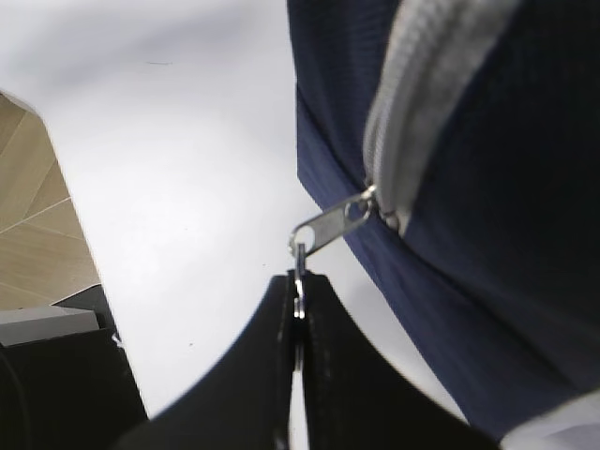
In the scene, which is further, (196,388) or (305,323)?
(305,323)

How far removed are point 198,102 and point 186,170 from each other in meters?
0.041

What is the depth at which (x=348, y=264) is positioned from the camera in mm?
219

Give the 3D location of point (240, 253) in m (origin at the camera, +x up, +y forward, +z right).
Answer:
(-0.022, 0.223, -0.030)

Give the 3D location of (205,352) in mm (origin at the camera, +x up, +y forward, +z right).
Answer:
(-65, 208, -43)

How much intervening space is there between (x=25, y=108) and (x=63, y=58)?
37mm

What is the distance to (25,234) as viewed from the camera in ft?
3.507

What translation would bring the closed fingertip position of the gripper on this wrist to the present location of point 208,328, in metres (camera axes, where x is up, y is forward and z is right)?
(-0.030, 0.091, -0.042)

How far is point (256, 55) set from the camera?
26.3 centimetres

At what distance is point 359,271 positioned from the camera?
0.714 ft

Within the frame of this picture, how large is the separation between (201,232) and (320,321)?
14.8cm

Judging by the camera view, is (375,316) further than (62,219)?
No

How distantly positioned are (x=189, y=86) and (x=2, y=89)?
11.3cm

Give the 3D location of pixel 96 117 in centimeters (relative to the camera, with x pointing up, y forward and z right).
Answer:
(5.0, 25.9, -11.5)

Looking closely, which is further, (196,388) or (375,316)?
(375,316)

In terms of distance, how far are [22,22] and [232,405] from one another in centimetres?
31.4

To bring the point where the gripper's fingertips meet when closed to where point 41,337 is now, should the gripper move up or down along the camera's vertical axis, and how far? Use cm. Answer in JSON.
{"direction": "down", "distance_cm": 15.7}

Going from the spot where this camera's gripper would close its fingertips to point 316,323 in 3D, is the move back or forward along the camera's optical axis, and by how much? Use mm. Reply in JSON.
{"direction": "back", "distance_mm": 31}

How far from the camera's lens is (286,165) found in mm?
238

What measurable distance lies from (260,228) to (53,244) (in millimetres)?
989

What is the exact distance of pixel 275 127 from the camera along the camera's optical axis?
0.806 ft

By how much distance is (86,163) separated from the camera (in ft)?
0.816

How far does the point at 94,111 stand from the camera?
26.1cm

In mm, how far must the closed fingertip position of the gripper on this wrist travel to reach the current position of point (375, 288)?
100

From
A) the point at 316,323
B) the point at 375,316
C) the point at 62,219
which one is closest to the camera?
the point at 316,323

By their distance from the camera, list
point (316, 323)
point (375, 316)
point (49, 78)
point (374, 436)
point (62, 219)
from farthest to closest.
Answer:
point (62, 219) > point (49, 78) > point (375, 316) > point (316, 323) > point (374, 436)

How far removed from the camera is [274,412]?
0.206 ft
